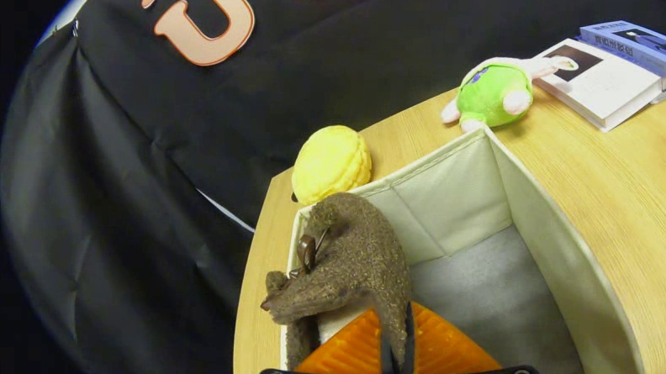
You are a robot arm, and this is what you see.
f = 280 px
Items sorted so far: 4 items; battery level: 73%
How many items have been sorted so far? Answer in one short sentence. So far, 4 items have been sorted.
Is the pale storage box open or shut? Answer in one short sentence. The storage box is open.
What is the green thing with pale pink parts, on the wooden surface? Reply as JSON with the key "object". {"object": "plush toy"}
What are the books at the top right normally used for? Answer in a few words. Reading
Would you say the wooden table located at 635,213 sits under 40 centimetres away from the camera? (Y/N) Y
